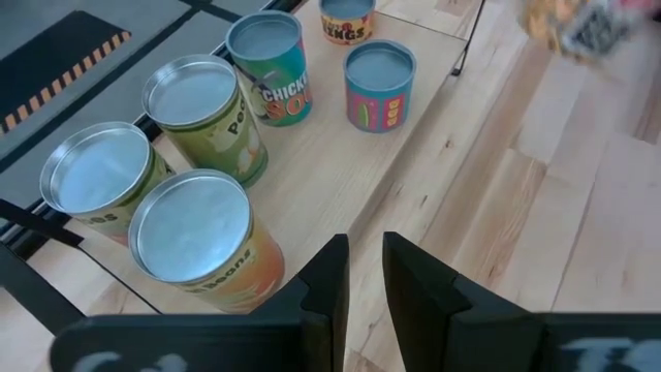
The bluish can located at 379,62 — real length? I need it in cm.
8 centimetres
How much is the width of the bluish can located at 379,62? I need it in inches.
2 inches
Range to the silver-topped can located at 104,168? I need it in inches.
8 inches
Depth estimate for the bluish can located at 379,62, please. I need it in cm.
30 centimetres
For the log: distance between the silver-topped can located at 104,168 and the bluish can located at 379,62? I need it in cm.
23 centimetres
